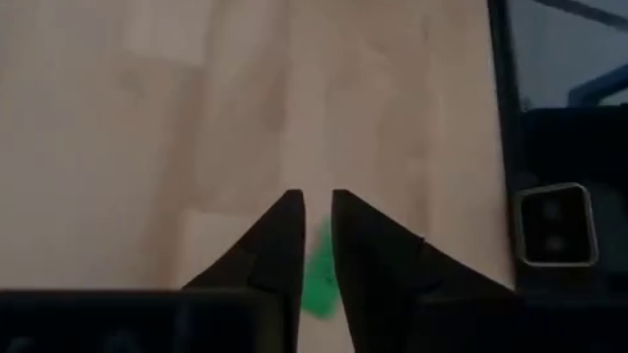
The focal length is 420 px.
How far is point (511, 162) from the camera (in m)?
0.279
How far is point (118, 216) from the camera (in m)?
0.200
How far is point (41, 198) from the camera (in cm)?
19.3
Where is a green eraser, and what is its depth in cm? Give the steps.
Position in the image: (320, 295)
Edges: (321, 234), (321, 317)
Apparent span = 317 − 234 = 83 px
True span ≈ 4.2 cm
Distance = focal length × true span ÷ apparent span = 420 × 4.2 ÷ 83 = 21.3 cm
